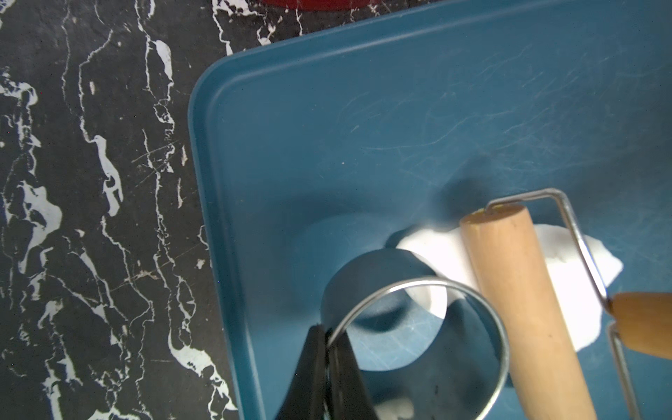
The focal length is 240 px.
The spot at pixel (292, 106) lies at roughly 6.0 inches from the camera.
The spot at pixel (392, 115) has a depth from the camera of 5.8 inches.
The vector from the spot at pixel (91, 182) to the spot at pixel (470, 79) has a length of 10.1 inches.
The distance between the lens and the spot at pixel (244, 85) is 6.0 inches.
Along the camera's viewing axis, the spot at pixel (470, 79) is 5.8 inches out.
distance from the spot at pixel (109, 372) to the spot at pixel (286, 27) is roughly 9.7 inches
